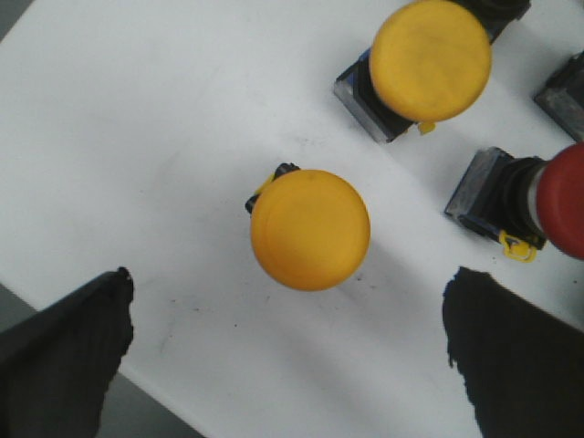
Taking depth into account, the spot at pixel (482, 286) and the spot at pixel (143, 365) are 17.4cm apart.
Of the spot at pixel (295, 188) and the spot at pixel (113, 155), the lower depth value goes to the spot at pixel (295, 188).
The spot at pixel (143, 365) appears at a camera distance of 21.5cm.
